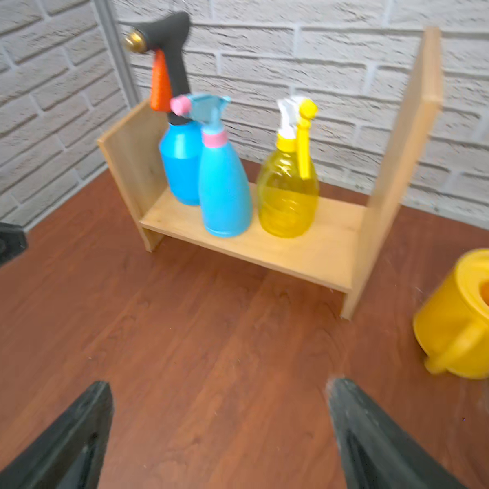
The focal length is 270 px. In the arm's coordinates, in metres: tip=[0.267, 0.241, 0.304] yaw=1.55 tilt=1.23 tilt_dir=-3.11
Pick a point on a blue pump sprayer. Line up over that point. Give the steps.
Blue pump sprayer: at (225, 190)
Where the gripper would land: (260, 483)
Offset right in the image ≈ -0.020 m
Offset up in the image ≈ 0.277 m
Image right, in the arm's axes = (cos(yaw), sin(yaw)) = (cos(1.55), sin(1.55)) = (0.021, 1.000)
Image up, in the arm's axes = (-sin(yaw), cos(yaw)) = (-1.000, 0.021)
Move = offset right × image right + offset up × image up = -0.020 × (0.021, 1.000) + 0.277 × (-1.000, 0.021) = (-0.277, -0.014) m
New position = tip + move = (0.267, 0.241) + (-0.277, -0.014) = (-0.010, 0.227) m
Distance to move = √((-0.277)² + (-0.014)²) = 0.277 m
Lined up before the move (within 0.02 m)? 0.277 ≥ 0.02, so no
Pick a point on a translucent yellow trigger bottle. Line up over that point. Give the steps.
Translucent yellow trigger bottle: at (287, 182)
Where the gripper would land: (260, 483)
Offset right in the image ≈ 0.063 m
Offset up in the image ≈ 0.270 m
Image right, in the arm's axes = (cos(yaw), sin(yaw)) = (cos(1.55), sin(1.55)) = (0.021, 1.000)
Image up, in the arm's axes = (-sin(yaw), cos(yaw)) = (-1.000, 0.021)
Move = offset right × image right + offset up × image up = 0.063 × (0.021, 1.000) + 0.270 × (-1.000, 0.021) = (-0.269, 0.069) m
New position = tip + move = (0.267, 0.241) + (-0.269, 0.069) = (-0.002, 0.310) m
Distance to move = √((-0.269)² + 0.069²) = 0.278 m
Lined up before the move (within 0.02 m)? 0.278 ≥ 0.02, so no
